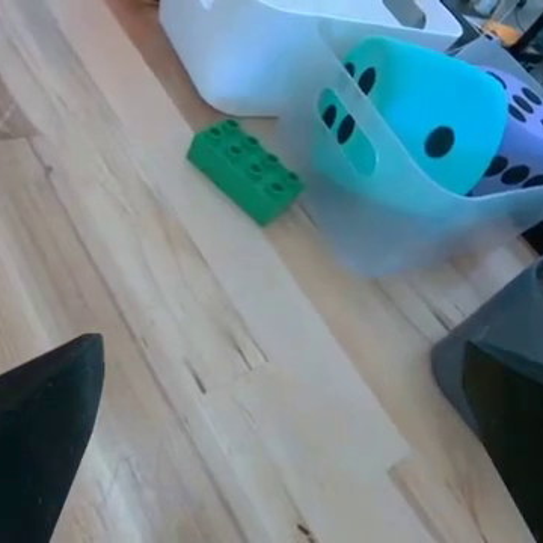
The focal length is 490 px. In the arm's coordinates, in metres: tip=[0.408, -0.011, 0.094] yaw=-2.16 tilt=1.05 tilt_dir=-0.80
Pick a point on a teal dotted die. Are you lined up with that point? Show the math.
Teal dotted die: at (438, 98)
Spot straight below the gripper: (172, 478)
Gap right in the image ≈ 0.101 m
Gap up in the image ≈ 0.170 m
Image right, in the arm's axes = (cos(yaw), sin(yaw)) = (cos(-2.16), sin(-2.16)) = (-0.556, -0.831)
Image up, in the arm's axes = (-sin(yaw), cos(yaw)) = (0.831, -0.556)
Move = gap right * image right + gap up * image up = 0.101 * (-0.556, -0.831) + 0.170 * (0.831, -0.556) = (0.085, -0.178) m
Target = tip + move = (0.408, -0.011) + (0.085, -0.178) = (0.493, -0.189) m
Distance to move = sqrt(0.085^2 + (-0.178)^2) = 0.197 m
Lined up (within 0.02 m)? 0.197 >= 0.02, so no
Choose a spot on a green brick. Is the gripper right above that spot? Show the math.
Green brick: at (243, 168)
Spot straight below the gripper: (172, 478)
Gap right in the image ≈ 0.021 m
Gap up in the image ≈ 0.164 m
Image right, in the arm's axes = (cos(yaw), sin(yaw)) = (cos(-2.16), sin(-2.16)) = (-0.556, -0.831)
Image up, in the arm's axes = (-sin(yaw), cos(yaw)) = (0.831, -0.556)
Move = gap right * image right + gap up * image up = 0.021 * (-0.556, -0.831) + 0.164 * (0.831, -0.556) = (0.125, -0.109) m
Target = tip + move = (0.408, -0.011) + (0.125, -0.109) = (0.533, -0.120) m
Distance to move = sqrt(0.125^2 + (-0.109)^2) = 0.166 m
Lined up (within 0.02 m)? 0.166 >= 0.02, so no
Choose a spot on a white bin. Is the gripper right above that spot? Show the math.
White bin: at (400, 236)
Spot straight below the gripper: (172, 478)
Gap right in the image ≈ 0.104 m
Gap up in the image ≈ 0.124 m
Image right, in the arm's axes = (cos(yaw), sin(yaw)) = (cos(-2.16), sin(-2.16)) = (-0.556, -0.831)
Image up, in the arm's axes = (-sin(yaw), cos(yaw)) = (0.831, -0.556)
Move = gap right * image right + gap up * image up = 0.104 * (-0.556, -0.831) + 0.124 * (0.831, -0.556) = (0.045, -0.155) m
Target = tip + move = (0.408, -0.011) + (0.045, -0.155) = (0.453, -0.166) m
Distance to move = sqrt(0.045^2 + (-0.155)^2) = 0.161 m
Lined up (within 0.02 m)? 0.161 >= 0.02, so no
